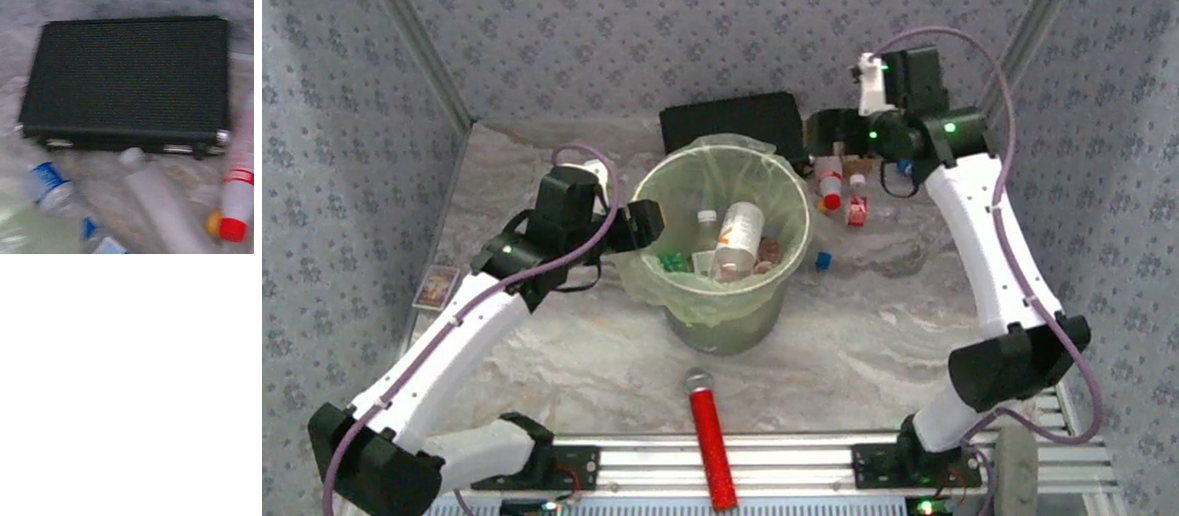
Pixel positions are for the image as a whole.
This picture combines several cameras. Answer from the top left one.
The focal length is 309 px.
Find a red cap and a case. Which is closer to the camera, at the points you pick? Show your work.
Red cap: pixel (233, 230), depth: about 33.4 cm
Case: pixel (125, 75), depth: about 43.9 cm
Comparison: 33.4 < 43.9
Answer: red cap
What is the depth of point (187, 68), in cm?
42.7
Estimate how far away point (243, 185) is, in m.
0.348
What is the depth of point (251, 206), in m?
0.346
